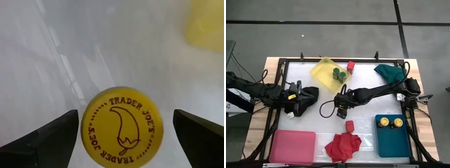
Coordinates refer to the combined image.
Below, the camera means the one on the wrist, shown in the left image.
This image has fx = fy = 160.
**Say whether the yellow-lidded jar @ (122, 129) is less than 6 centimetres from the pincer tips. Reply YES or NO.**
YES

